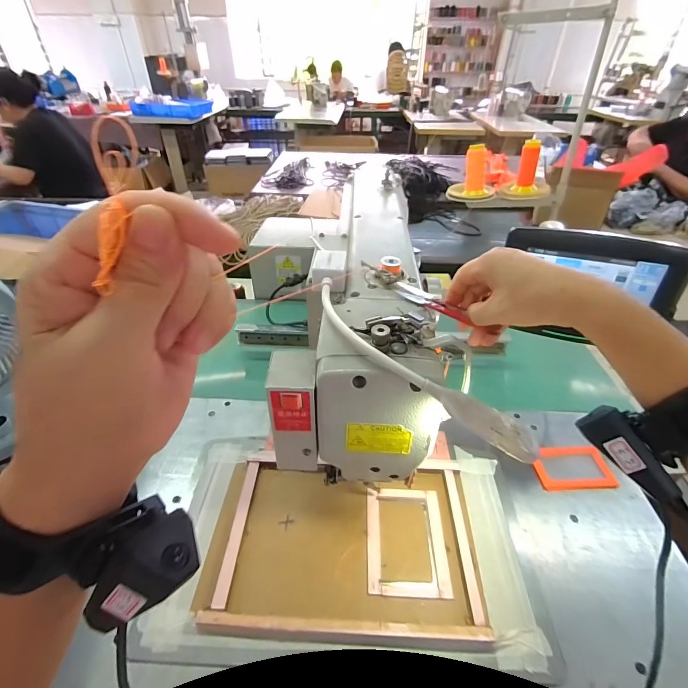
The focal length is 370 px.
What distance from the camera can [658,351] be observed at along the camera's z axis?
24.9cm

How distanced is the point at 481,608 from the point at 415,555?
3.20 inches

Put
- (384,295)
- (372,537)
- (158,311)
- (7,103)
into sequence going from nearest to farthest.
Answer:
(158,311) < (384,295) < (372,537) < (7,103)

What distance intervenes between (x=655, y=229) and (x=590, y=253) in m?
1.178

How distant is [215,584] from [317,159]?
1.967 m

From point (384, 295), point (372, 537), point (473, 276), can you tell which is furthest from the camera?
point (372, 537)

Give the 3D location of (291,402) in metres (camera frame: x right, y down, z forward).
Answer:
(-0.046, 0.051, 0.324)

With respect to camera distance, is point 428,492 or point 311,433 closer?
point 311,433

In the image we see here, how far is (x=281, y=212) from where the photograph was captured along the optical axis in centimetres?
132.2

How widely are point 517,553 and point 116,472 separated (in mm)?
455

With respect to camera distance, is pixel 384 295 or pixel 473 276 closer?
pixel 473 276

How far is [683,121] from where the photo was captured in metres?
1.509

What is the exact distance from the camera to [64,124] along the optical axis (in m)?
1.666

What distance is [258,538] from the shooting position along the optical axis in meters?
0.444

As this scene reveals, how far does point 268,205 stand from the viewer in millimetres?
1322

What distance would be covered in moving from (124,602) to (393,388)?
219mm

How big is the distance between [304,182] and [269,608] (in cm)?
162.0

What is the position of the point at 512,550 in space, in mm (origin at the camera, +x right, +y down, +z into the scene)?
(201, 246, 441)

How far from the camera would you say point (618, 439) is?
10.72 inches

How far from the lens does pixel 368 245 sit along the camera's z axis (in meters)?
0.513

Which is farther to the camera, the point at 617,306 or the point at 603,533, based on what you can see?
the point at 603,533

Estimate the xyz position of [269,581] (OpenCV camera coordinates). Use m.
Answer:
(-0.082, 0.263, 0.409)

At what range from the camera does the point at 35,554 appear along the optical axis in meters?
0.154
